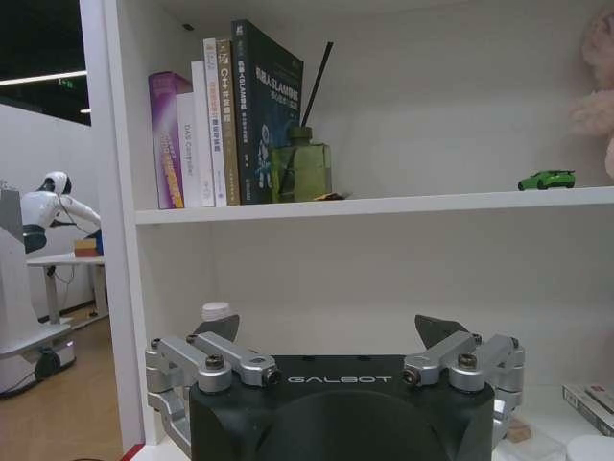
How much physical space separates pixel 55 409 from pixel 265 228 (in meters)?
2.15

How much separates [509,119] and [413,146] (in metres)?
0.16

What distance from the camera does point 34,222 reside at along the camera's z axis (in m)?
2.59

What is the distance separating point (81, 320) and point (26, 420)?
1861 mm

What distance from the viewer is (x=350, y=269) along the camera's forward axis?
71.4 cm

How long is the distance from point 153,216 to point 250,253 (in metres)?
0.26

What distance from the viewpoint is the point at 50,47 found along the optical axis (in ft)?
15.99

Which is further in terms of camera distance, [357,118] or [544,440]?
[357,118]

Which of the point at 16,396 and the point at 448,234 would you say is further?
the point at 16,396

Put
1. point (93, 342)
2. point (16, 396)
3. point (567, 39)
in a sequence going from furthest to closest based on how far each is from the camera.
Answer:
point (93, 342) > point (16, 396) > point (567, 39)

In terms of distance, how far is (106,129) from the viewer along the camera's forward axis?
31.10 inches

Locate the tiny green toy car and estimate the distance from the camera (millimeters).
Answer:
(546, 179), 464 millimeters

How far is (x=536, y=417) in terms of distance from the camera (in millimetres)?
575

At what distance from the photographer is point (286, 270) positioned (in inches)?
29.07

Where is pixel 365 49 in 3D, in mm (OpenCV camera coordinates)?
(104, -331, 671)

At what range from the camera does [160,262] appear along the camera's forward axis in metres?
0.58

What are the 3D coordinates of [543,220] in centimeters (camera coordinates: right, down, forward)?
(40.6, -2.5, 64.4)

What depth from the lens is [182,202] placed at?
575mm
